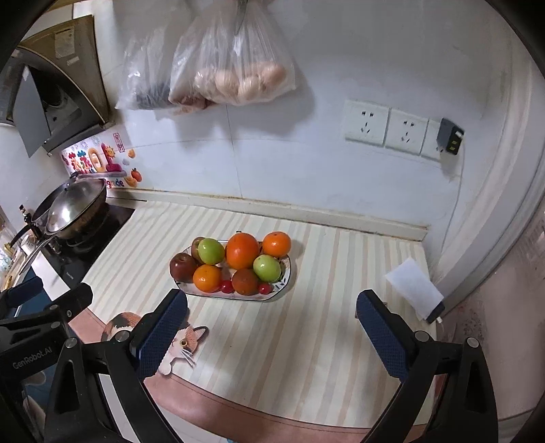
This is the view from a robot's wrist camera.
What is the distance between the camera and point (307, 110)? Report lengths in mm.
382 millimeters.
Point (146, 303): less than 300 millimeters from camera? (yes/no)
No.
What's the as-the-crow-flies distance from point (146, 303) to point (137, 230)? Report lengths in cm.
29.8 centimeters.
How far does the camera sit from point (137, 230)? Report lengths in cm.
61.5 centimeters.
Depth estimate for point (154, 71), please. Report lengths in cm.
27.1 centimeters.
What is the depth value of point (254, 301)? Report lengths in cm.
43.3 centimeters.
